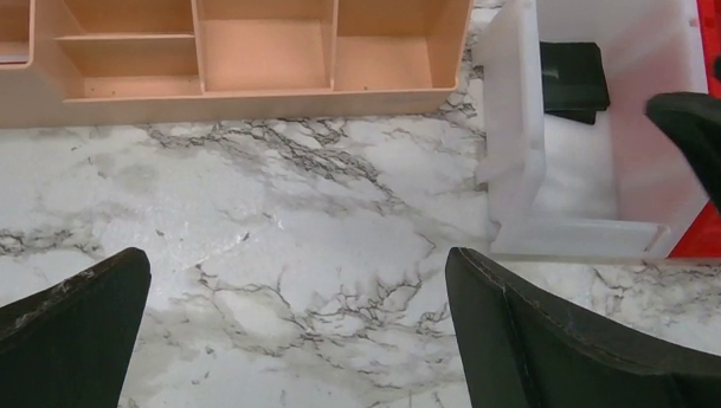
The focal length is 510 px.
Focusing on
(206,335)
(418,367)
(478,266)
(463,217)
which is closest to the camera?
(478,266)

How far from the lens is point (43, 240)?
1.011 feet

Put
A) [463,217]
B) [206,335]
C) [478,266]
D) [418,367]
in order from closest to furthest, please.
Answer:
[478,266] < [206,335] < [418,367] < [463,217]

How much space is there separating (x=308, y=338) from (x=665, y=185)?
250 millimetres

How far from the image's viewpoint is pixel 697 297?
38.7cm

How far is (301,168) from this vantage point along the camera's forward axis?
0.349m

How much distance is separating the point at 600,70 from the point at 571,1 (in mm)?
73

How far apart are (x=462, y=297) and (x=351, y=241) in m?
0.212

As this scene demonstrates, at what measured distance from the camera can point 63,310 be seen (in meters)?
0.094

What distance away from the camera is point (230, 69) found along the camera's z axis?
0.326m

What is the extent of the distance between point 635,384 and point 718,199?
8.72 inches

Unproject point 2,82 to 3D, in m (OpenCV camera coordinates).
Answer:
(-0.187, -0.064, 0.252)

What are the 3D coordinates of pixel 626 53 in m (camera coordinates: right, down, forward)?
(0.192, -0.109, 0.381)

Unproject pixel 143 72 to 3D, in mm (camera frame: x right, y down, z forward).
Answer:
(-142, -86, 324)

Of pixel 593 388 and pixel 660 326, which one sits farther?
pixel 660 326

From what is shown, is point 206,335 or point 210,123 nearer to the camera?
point 206,335

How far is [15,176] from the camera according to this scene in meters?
0.312

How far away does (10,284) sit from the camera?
30.0 cm

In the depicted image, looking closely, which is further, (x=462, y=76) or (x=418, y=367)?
(x=462, y=76)

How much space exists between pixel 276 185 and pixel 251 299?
0.077m

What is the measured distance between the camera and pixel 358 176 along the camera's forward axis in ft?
1.167

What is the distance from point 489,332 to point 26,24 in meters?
0.337

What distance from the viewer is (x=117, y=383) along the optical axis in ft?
0.400
